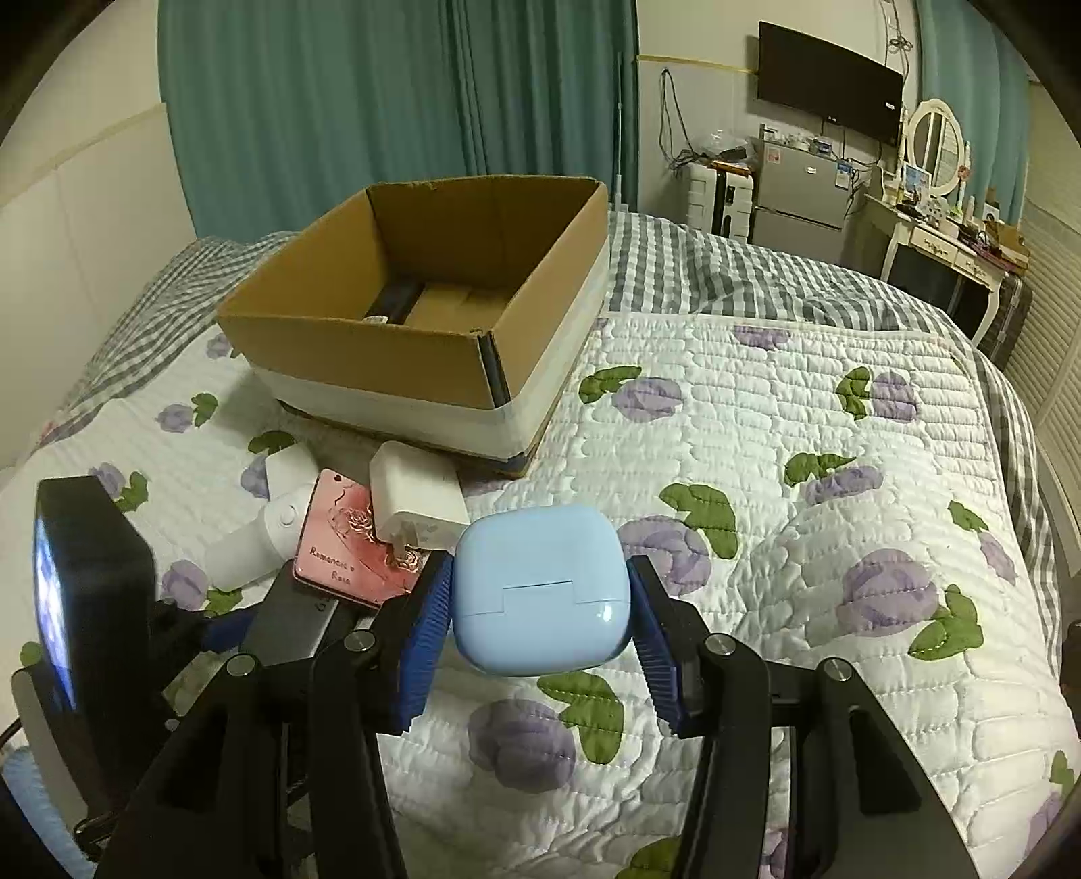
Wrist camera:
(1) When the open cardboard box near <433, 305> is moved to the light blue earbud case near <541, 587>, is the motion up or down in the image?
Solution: down
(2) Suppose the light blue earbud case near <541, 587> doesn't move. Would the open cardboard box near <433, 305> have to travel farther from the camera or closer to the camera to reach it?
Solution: closer
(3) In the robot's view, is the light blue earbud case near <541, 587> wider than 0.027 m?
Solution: yep
